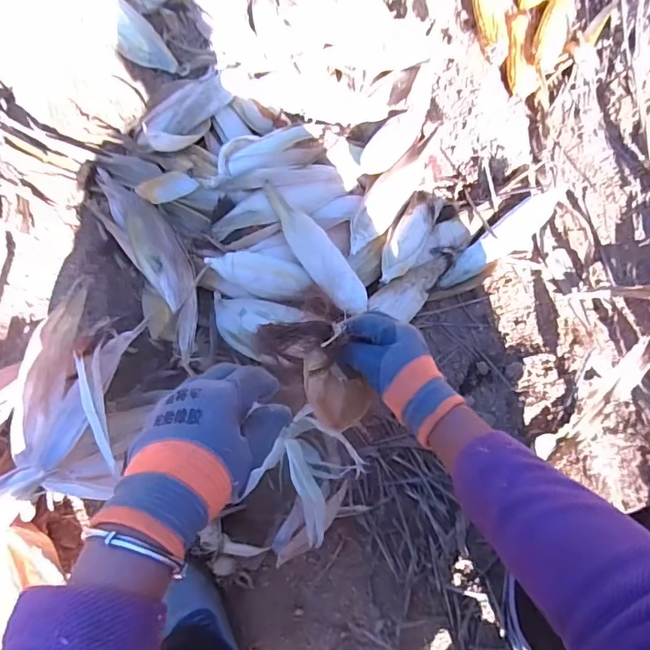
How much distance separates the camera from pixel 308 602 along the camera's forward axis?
67.4 centimetres

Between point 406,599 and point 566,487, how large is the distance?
410mm

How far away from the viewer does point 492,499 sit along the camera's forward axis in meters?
0.362

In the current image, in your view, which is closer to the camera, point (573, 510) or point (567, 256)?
point (573, 510)

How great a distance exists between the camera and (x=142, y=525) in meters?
0.261

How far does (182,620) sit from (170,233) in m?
0.520

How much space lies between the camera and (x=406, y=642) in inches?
25.36

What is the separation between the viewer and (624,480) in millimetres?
693

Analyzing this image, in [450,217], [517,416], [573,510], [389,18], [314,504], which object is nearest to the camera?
[573,510]

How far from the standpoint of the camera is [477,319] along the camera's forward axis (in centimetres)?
77.2

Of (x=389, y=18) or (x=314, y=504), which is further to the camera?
(x=389, y=18)

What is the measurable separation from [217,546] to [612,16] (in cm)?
102.6

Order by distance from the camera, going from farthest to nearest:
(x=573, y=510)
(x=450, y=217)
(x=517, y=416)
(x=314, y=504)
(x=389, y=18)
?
(x=389, y=18), (x=450, y=217), (x=517, y=416), (x=314, y=504), (x=573, y=510)

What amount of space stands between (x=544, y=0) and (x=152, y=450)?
1.010 m

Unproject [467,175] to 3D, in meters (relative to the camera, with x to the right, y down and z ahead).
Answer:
(0.238, -0.249, 0.820)

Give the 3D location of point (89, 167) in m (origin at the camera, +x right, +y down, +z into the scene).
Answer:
(-0.367, -0.246, 0.770)

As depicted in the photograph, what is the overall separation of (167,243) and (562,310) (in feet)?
1.963

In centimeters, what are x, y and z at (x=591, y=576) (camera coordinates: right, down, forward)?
(16.8, 15.8, 31.1)

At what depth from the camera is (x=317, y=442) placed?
2.368 feet

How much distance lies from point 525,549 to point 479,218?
548mm

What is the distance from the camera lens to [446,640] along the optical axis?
662mm

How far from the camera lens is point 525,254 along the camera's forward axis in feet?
2.544

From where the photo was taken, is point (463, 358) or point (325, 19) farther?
point (325, 19)
